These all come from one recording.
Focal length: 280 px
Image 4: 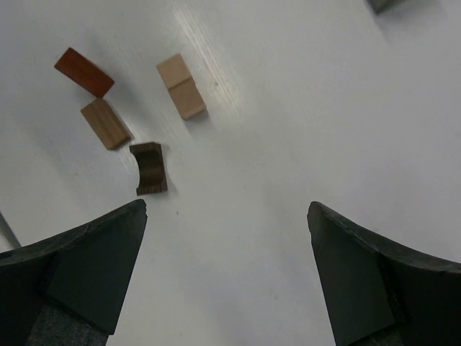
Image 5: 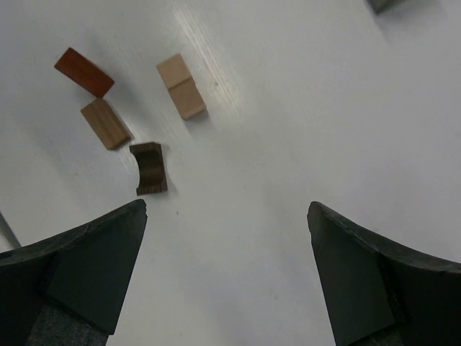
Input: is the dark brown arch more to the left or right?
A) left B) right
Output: A)
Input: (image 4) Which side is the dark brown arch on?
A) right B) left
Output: B)
